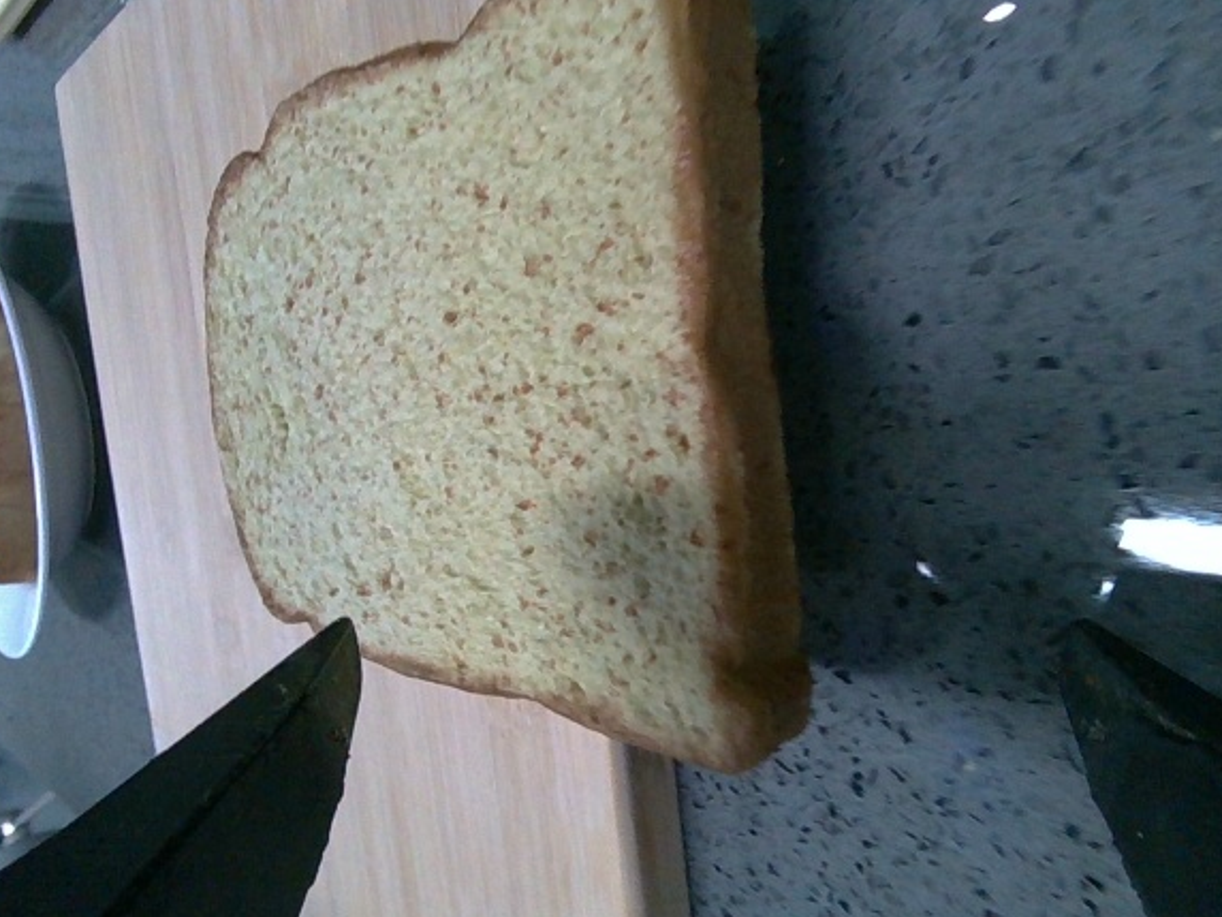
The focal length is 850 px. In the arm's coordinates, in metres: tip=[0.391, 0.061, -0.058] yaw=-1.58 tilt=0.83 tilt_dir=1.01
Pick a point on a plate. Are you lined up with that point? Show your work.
Plate: at (7, 612)
Spot straight below the gripper: (752, 619)
Error right in the image ≈ -0.407 m
Error up in the image ≈ -0.095 m
Image right, in the arm's axes = (cos(yaw), sin(yaw)) = (cos(-1.58), sin(-1.58)) = (-0.009, -1.000)
Image up, in the arm's axes = (-sin(yaw), cos(yaw)) = (1.000, -0.009)
Move = error right * image right + error up * image up = -0.407 * (-0.009, -1.000) + (-0.095) * (1.000, -0.009) = (-0.091, 0.408) m
Goal = tip + move = (0.391, 0.061) + (-0.091, 0.408) = (0.300, 0.469) m
Length of the move = sqrt((-0.091)^2 + 0.408^2) = 0.418 m
Lined up (within 0.02 m)? 0.418 >= 0.02, so no
